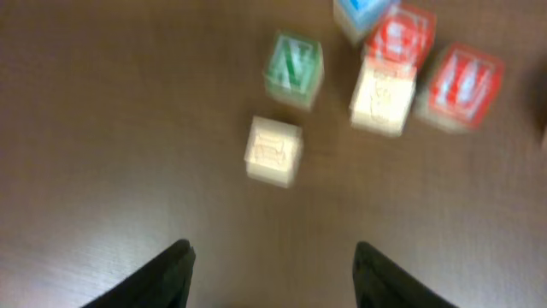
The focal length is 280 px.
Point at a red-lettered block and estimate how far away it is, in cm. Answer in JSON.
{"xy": [456, 97], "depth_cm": 16.3}
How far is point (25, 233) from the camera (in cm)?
27.5
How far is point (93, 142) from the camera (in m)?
0.255
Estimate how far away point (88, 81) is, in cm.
25.4
